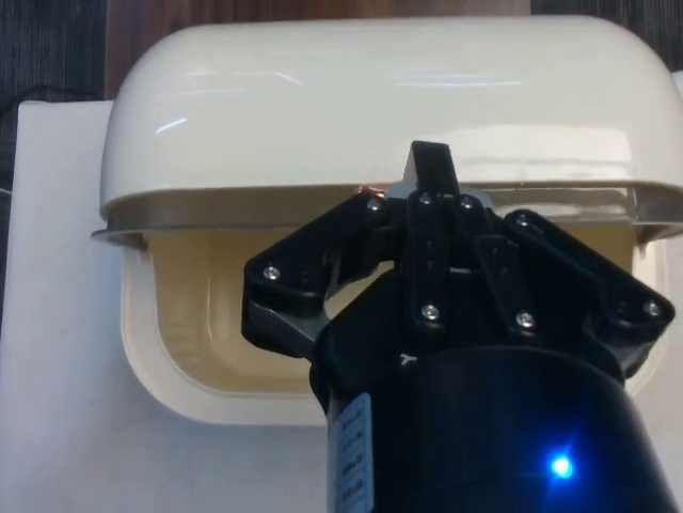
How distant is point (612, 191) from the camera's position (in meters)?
0.302

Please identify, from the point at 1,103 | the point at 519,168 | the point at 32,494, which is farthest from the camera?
the point at 1,103

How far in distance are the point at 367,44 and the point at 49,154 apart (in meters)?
0.381

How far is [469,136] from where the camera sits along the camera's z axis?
0.300 m

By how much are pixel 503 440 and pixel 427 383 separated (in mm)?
18

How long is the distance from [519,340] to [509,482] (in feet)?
0.119

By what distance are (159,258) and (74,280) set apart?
0.188 metres

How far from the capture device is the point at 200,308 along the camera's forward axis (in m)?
0.526

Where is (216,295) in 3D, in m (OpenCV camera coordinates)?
(-0.108, 0.023, 0.551)

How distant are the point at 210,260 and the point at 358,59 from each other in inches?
11.47

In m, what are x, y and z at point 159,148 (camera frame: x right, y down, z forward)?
(-0.085, -0.056, 0.303)

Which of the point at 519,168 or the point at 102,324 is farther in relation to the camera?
the point at 102,324

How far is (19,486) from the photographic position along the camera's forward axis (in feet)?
1.813

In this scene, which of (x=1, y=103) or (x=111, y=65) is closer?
(x=111, y=65)

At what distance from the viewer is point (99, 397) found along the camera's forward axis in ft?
1.828

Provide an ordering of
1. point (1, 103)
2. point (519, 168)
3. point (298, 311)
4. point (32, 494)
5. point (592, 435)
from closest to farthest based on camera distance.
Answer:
point (592, 435) → point (298, 311) → point (519, 168) → point (32, 494) → point (1, 103)

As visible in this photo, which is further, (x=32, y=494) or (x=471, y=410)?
(x=32, y=494)

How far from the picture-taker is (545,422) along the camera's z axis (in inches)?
4.37

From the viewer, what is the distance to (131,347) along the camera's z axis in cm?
40.3

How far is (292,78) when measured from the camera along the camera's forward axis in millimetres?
306

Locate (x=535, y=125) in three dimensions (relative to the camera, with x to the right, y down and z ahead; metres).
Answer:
(0.088, -0.065, 0.300)

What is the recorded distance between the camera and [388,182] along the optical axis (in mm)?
295

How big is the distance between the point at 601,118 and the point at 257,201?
16.3 centimetres
